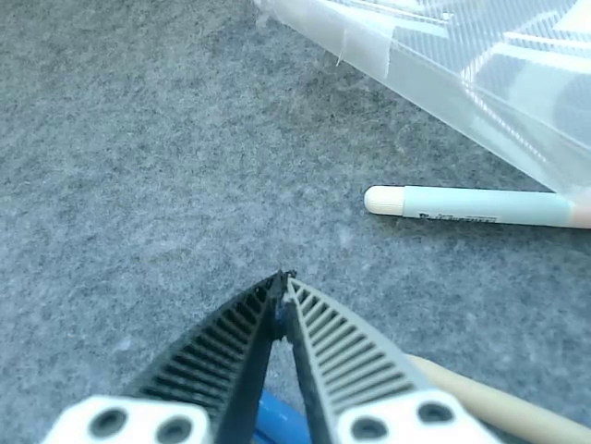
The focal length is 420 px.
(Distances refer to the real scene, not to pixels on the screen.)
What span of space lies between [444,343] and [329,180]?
8.5cm

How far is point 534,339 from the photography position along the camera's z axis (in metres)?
0.152

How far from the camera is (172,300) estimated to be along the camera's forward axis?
0.182 m

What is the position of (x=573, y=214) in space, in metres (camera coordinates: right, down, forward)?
(0.109, -0.008, 0.163)

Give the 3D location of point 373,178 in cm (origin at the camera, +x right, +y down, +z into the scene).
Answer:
(3.6, -2.5, 19.0)

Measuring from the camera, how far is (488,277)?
0.536 ft

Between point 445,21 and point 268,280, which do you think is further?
point 445,21

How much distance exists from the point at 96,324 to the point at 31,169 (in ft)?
0.350

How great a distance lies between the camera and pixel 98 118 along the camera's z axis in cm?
24.0

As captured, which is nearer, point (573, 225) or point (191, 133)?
point (573, 225)

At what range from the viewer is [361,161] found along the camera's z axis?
19.4cm

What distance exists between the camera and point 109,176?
0.716 feet

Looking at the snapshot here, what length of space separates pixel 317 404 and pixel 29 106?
0.858 feet

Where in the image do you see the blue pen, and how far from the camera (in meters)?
(278,425), 0.145 meters

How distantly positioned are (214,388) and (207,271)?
10.0 centimetres

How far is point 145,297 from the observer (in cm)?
18.5

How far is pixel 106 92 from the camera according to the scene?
0.248 metres

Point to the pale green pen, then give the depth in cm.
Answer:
[471, 206], 17.3 cm

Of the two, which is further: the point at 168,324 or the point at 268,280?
the point at 168,324
